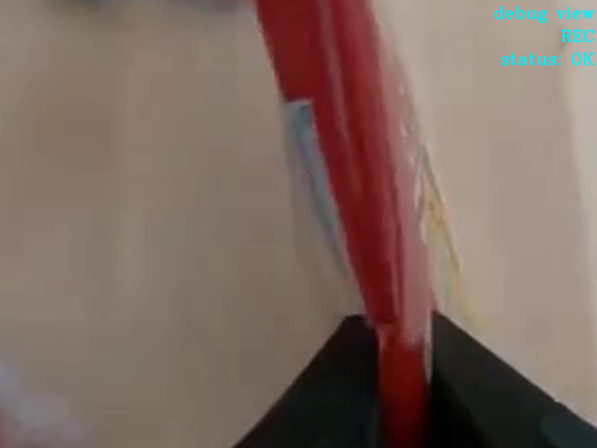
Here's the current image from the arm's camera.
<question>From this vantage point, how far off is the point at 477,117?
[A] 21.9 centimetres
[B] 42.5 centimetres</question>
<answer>[A] 21.9 centimetres</answer>
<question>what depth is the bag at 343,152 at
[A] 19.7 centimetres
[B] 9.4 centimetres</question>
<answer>[B] 9.4 centimetres</answer>
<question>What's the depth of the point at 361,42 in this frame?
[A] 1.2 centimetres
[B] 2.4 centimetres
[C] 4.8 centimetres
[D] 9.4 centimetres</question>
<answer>[D] 9.4 centimetres</answer>
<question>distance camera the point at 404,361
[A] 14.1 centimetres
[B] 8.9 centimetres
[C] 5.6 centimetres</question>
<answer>[B] 8.9 centimetres</answer>
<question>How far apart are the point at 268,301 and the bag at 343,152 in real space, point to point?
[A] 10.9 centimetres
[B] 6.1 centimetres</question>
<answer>[A] 10.9 centimetres</answer>
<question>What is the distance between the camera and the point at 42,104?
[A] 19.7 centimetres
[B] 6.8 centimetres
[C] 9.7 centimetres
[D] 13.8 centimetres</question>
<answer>[A] 19.7 centimetres</answer>
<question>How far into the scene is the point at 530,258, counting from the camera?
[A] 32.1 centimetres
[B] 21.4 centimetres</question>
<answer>[B] 21.4 centimetres</answer>
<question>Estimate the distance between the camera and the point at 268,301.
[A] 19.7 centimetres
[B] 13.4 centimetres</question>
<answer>[A] 19.7 centimetres</answer>
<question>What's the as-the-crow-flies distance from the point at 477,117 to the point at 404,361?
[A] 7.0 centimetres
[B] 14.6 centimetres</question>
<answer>[B] 14.6 centimetres</answer>
